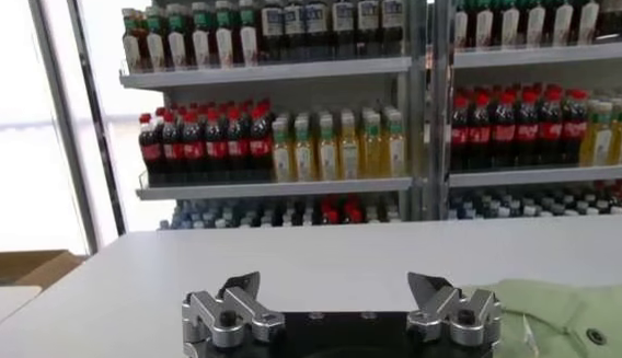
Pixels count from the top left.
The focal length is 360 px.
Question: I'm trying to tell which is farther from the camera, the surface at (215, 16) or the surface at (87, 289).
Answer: The surface at (215, 16).

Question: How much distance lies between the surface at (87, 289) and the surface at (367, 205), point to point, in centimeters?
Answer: Around 98.4 cm.

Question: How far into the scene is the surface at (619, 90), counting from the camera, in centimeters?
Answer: Around 128.8 cm.

